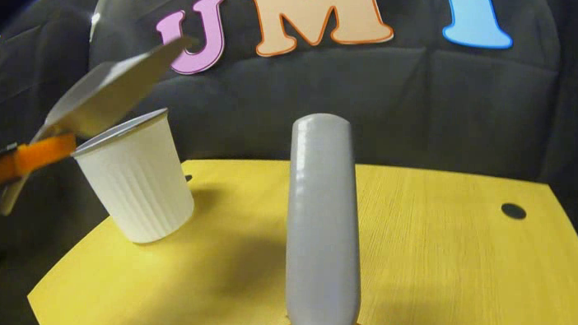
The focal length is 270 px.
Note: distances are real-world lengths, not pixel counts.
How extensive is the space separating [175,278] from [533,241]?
51.4cm

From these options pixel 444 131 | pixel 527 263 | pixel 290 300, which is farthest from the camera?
pixel 444 131

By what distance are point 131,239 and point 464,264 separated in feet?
1.724

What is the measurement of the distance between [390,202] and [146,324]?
41.2cm

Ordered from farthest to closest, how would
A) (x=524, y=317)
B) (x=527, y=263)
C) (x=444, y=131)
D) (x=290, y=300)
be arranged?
(x=444, y=131) → (x=527, y=263) → (x=524, y=317) → (x=290, y=300)

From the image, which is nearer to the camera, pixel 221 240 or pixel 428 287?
pixel 428 287

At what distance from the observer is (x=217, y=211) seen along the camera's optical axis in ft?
1.556

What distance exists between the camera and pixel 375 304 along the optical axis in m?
0.230

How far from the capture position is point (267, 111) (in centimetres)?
67.3

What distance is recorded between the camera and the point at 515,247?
0.253 metres

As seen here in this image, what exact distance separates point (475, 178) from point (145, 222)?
24.26 inches

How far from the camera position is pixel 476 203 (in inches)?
14.53

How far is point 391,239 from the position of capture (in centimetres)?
32.3

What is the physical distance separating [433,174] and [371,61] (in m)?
0.297

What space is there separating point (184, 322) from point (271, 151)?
51.3cm

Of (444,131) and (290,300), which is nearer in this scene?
(290,300)

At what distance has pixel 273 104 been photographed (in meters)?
0.661

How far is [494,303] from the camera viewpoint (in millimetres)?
184

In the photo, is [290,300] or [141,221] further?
[141,221]

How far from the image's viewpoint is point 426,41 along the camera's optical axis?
1.494 feet

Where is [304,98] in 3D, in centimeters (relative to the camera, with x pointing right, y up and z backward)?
(3.2, 17.4, -62.5)

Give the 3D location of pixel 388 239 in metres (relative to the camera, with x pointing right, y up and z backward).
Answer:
(0.130, -0.110, -0.324)

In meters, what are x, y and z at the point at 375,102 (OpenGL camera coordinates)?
(0.176, 0.155, -0.554)
